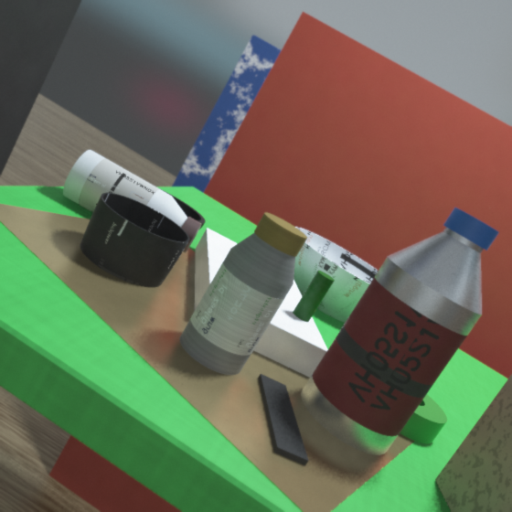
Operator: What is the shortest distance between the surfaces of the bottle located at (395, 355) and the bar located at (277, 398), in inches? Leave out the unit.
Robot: 0.5
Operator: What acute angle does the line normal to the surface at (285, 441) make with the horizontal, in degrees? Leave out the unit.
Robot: 90
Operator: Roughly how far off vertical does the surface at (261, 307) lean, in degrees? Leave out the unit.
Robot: 0
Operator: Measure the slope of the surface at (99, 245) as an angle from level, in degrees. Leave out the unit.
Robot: 86
